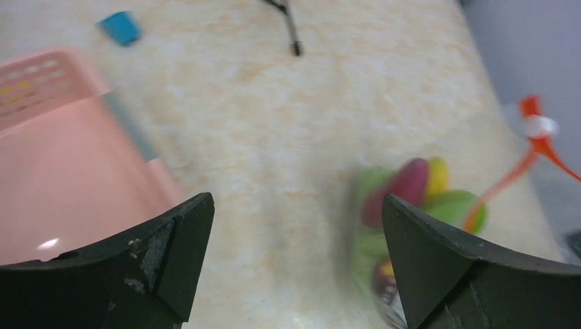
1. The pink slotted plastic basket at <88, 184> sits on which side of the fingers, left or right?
left
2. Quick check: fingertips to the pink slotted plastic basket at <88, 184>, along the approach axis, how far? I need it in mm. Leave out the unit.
110
